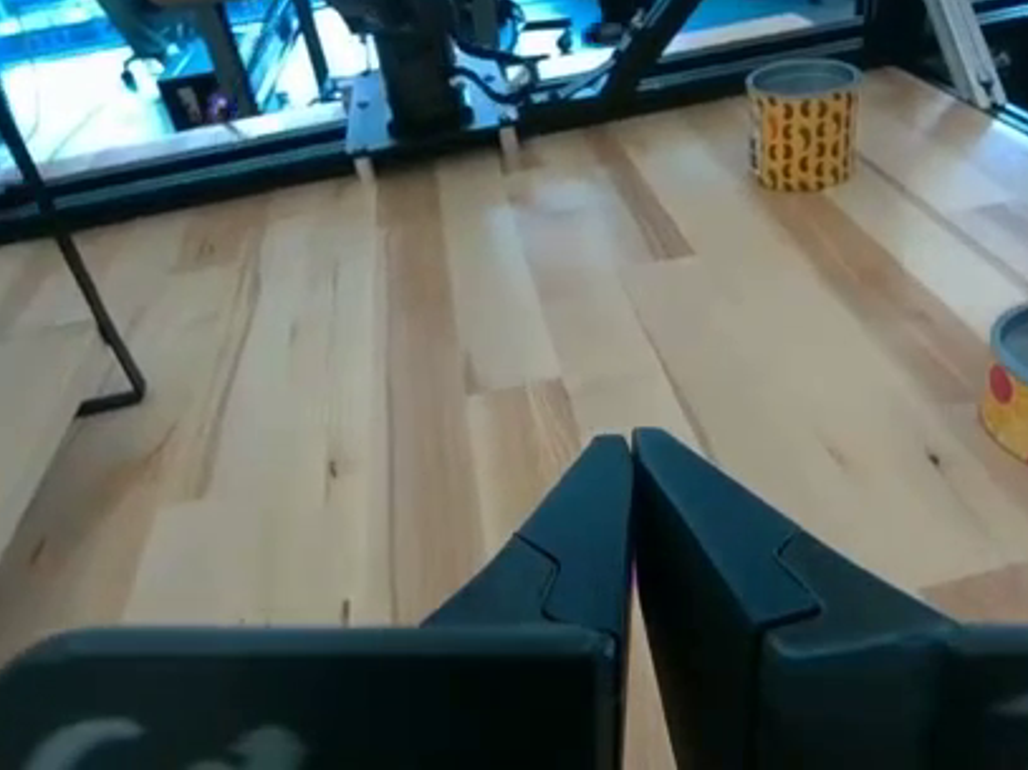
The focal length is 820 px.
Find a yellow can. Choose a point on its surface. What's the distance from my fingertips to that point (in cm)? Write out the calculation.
Where the fingertips would meet: pixel (624, 466), depth ≈ 11.0 cm
Yellow can: pixel (801, 89), depth ≈ 47.2 cm
Forward = object depth - fingertip depth = 47.2 - 11.0 = 36.2 cm
Right of the fingertips ≈ 13.6 cm
Down from the fingertips ≈ -15.4 cm
Distance = √(forward² + right² + down²) = √(36.2² + 13.6² + (-15.4)²) = 41.6 cm
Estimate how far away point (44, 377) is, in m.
0.345
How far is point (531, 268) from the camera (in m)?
0.448
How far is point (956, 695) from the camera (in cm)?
3.6
